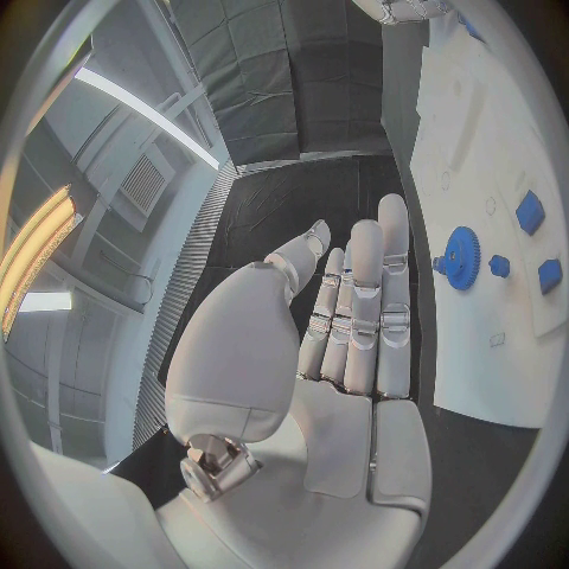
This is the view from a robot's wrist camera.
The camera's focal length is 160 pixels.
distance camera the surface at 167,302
131.3 centimetres.
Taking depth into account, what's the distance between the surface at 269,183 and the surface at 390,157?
91.1 centimetres.
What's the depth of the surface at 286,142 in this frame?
108.9 centimetres.
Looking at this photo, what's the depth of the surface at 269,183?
117.4 centimetres.
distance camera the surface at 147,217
146.9 centimetres.
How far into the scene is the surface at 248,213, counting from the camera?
115.0 centimetres.
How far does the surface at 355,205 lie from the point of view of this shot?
83.6 centimetres.
